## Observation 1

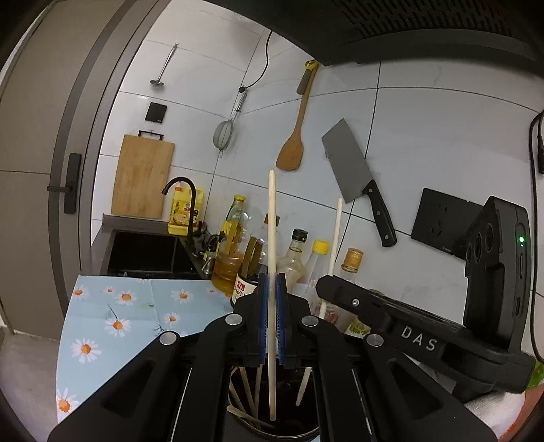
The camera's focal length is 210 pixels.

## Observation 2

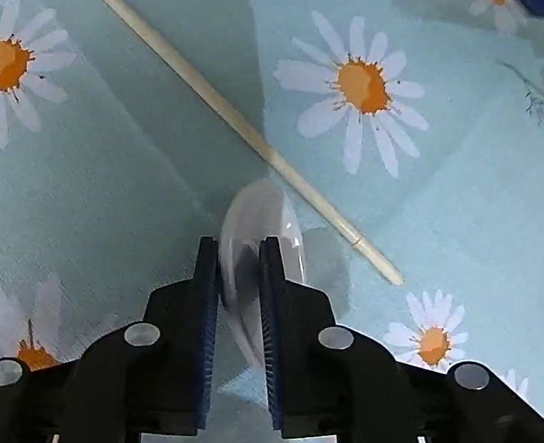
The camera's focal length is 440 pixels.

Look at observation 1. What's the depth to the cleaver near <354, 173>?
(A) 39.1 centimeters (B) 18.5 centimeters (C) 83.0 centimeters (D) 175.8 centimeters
(A)
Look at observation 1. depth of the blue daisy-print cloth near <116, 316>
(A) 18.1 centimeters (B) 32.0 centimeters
(B)
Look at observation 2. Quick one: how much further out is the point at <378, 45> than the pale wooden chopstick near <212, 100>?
3.0 centimeters
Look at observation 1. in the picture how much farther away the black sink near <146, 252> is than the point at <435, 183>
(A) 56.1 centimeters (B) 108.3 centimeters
(A)
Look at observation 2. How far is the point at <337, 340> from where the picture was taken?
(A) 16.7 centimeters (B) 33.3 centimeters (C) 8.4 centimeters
(C)
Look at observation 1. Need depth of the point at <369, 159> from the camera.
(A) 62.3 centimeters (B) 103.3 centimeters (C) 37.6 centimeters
(C)
